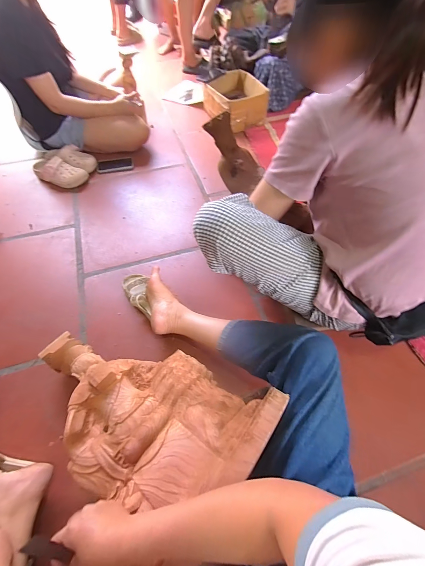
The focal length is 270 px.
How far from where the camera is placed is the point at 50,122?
1.181 meters

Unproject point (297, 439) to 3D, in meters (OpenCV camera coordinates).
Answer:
(0.141, 0.261, 0.451)

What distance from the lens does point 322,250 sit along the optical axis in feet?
1.880

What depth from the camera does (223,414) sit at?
0.503 meters

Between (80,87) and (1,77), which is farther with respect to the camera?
(80,87)

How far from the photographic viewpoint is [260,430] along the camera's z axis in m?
0.440

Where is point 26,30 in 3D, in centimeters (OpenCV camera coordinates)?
(-69.3, -94.3, 101.3)

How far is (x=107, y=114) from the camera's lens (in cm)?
115.6

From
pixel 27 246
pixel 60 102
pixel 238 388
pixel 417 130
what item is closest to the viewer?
pixel 417 130

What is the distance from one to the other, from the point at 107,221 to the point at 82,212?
0.118 meters

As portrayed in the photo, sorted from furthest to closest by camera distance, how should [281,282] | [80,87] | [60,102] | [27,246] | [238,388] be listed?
[80,87]
[60,102]
[27,246]
[238,388]
[281,282]

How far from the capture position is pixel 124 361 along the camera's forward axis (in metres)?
0.632

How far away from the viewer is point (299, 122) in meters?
0.458

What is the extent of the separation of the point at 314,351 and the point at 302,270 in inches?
6.41

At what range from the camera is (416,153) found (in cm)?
39.2

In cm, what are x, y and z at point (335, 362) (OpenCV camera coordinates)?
(23.1, 14.9, 51.2)

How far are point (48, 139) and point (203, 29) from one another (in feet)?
3.818

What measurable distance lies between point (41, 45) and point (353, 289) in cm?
144.7

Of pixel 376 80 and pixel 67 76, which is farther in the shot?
pixel 67 76

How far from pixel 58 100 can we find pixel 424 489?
1681 mm

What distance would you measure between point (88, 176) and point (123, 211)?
10.55 inches

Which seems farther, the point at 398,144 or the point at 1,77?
the point at 1,77

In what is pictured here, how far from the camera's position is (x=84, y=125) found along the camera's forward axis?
1.184m
